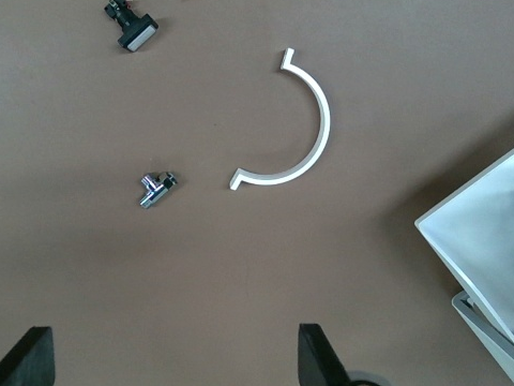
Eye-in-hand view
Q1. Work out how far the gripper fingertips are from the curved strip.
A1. 40.1 cm

